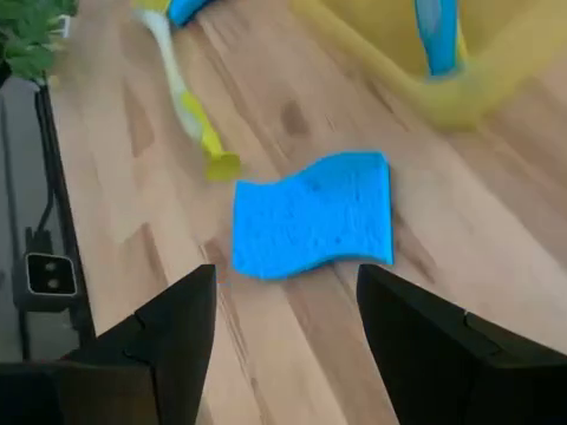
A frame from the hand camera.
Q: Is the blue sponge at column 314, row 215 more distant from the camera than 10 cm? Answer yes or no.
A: yes
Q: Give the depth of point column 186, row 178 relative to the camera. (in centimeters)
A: Around 32.4 cm.
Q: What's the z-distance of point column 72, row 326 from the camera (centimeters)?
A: Looks like 34.4 cm.
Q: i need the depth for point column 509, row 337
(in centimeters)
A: Its depth is about 6.8 cm.
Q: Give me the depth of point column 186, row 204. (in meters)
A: Roughly 0.317 m from the viewpoint.
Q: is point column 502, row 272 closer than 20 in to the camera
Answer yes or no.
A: yes
